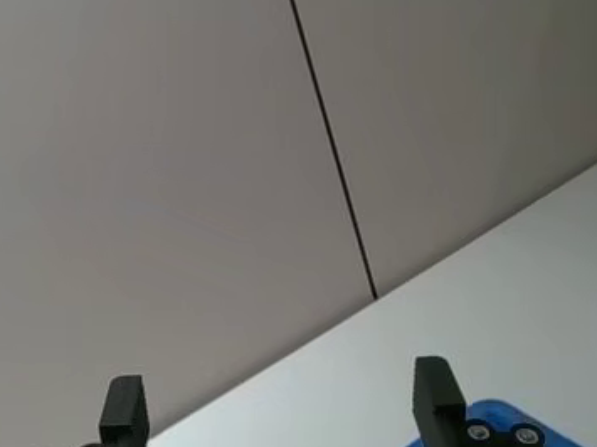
| the surface at column 422, row 226 camera range | 65 centimeters |
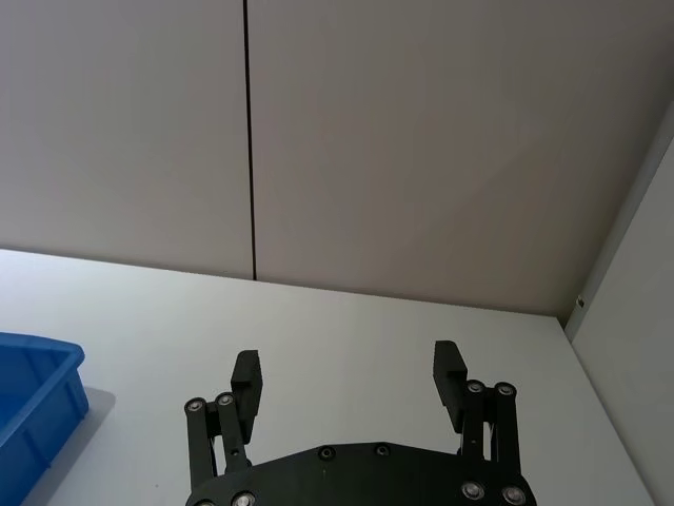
| the surface at column 163, row 423 camera range | 39 centimeters |
